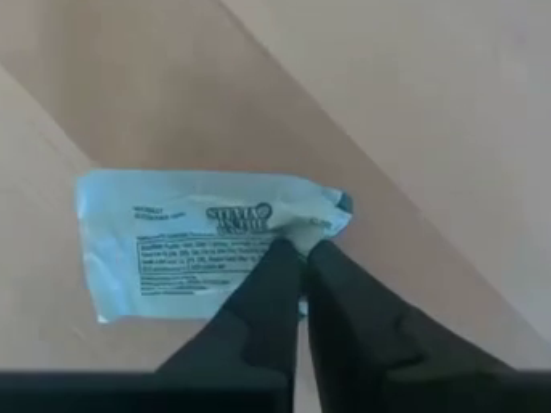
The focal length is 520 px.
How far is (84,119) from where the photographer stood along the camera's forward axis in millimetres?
122

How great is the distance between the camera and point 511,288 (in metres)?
0.13

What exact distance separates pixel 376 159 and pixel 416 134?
0.036 ft

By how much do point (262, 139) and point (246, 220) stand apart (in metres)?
0.02

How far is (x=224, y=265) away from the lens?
116 mm

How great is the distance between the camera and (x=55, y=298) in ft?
0.41

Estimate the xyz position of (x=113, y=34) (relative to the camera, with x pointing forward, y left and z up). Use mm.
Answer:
(121, 39, 41)

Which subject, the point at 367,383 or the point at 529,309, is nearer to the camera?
the point at 367,383

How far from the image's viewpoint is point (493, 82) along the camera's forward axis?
0.12 meters

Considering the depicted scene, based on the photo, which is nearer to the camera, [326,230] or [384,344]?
[384,344]

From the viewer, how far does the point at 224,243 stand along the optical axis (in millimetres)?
114

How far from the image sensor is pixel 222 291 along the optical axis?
118 millimetres

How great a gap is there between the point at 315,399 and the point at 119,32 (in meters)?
0.10

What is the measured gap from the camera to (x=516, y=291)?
127 mm

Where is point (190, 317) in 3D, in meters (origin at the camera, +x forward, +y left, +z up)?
(0.120, 0.020, -0.025)

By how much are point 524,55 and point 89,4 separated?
103 mm

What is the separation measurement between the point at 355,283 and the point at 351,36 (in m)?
0.06

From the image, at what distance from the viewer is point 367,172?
0.12 m

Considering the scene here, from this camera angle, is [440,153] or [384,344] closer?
[384,344]

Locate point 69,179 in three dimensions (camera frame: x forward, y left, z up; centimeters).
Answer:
(12.3, 5.0, 0.7)
